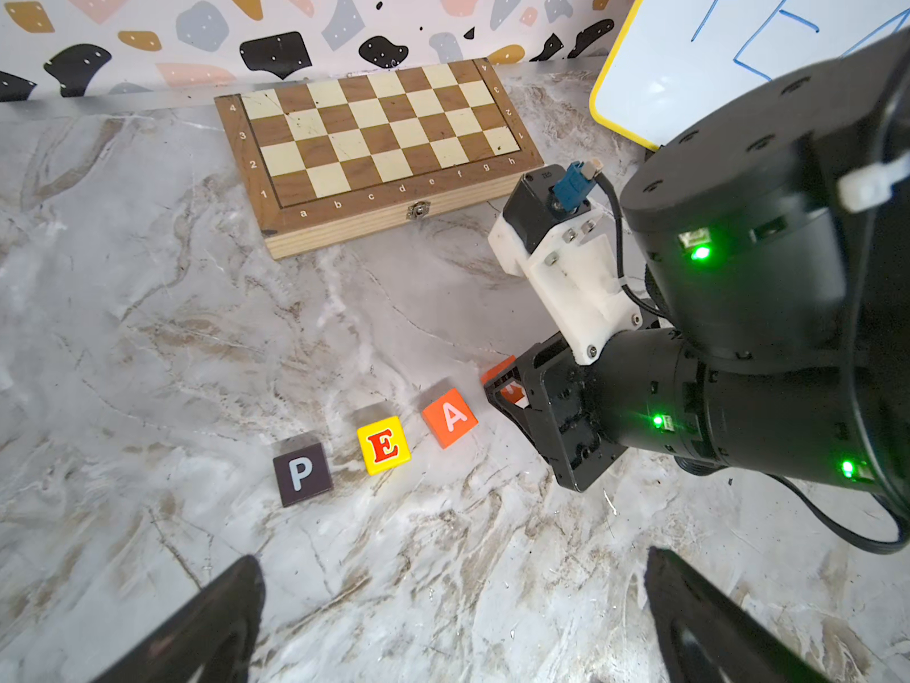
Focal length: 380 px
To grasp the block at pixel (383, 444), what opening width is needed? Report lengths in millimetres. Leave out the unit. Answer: 28
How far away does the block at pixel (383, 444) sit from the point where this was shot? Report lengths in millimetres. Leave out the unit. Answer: 250
